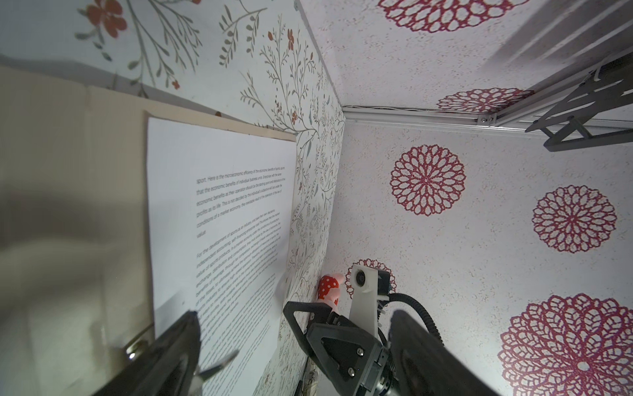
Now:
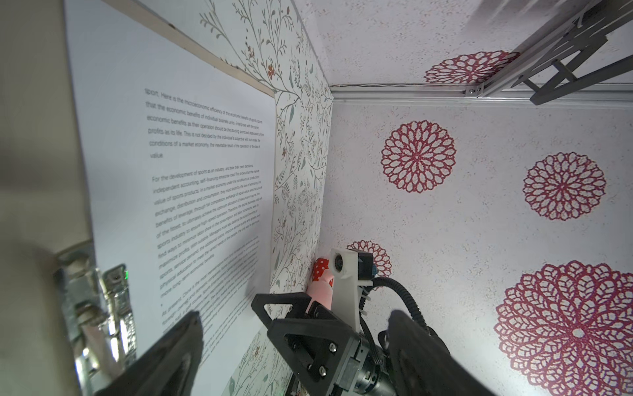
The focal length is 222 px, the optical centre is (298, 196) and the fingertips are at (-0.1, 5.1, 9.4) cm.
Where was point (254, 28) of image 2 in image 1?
[283, 85]
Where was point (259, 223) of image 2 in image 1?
[276, 261]
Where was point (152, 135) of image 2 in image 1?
[199, 217]
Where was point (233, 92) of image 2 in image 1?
[263, 150]
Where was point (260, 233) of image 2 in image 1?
[277, 269]
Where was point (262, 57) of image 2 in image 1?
[288, 108]
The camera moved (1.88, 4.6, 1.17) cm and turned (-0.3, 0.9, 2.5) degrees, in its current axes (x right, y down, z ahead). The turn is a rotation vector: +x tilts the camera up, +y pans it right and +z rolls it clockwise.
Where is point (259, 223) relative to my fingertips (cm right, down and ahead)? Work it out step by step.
In image 1: (276, 261)
Lens distortion: small, but non-square pixels can throw off triangulation
Estimated depth ≈ 27.0 cm
Right of the camera ≈ -4.7 cm
Down from the camera ≈ 3.1 cm
From the fingertips = (right, down, depth) − fingertips = (-4.7, 3.1, 27.0) − (-0.1, 5.1, 9.4) = (-4.6, -2.0, 17.6) cm
Is that point where the fingertips would close? no
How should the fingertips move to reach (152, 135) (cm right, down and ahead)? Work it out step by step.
In image 1: (199, 217)
Lens distortion: small
Without the rotation = (199, 217) rotated by (0.3, -0.9, -2.5) degrees = (196, 220)
Parallax in y = 220 − 135 = 85 px
Pixels from centre = 220 − 196 = 24 px
Depth = (focal length × move down − pixels from centre × move ahead) ÷ parallax = (222 × 4.6 − 24 × 1.17) ÷ 85 = (1021.2 − 28.08) ÷ 85 = 993.12 ÷ 85 = 11.7 cm
Right of the camera ≈ -7.7 cm
Down from the camera ≈ -3.0 cm
From the fingertips = (right, down, depth) − fingertips = (-7.7, -3.0, 11.7) − (-0.1, 5.1, 9.4) = (-7.6, -8.1, 2.3) cm
Is that point where the fingertips would close? no
